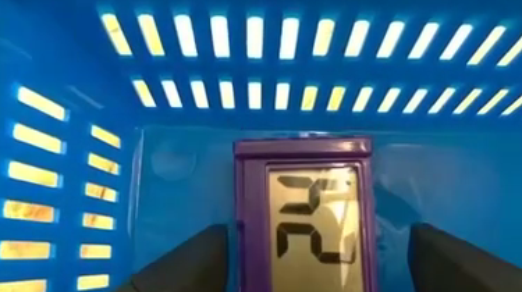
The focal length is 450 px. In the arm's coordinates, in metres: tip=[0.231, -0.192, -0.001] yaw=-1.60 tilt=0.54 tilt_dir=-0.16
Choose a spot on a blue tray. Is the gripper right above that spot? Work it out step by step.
Blue tray: pixel (41, 73)
Going straight down, the gripper lands at: (314, 240)
Gap right in the image ≈ -0.058 m
Gap up in the image ≈ 0.030 m
Image right, in the arm's axes = (cos(yaw), sin(yaw)) = (cos(-1.60), sin(-1.60)) = (-0.029, -1.000)
Image up, in the arm's axes = (-sin(yaw), cos(yaw)) = (1.000, -0.029)
Move = gap right × image right + gap up × image up = -0.058 × (-0.029, -1.000) + 0.030 × (1.000, -0.029) = (0.032, 0.057) m
Goal = tip + move = (0.231, -0.192) + (0.032, 0.057) = (0.263, -0.135) m
Length of the move = √(0.032² + 0.057²) = 0.065 m
Lined up (within 0.02 m)? 0.065 ≥ 0.02, so no
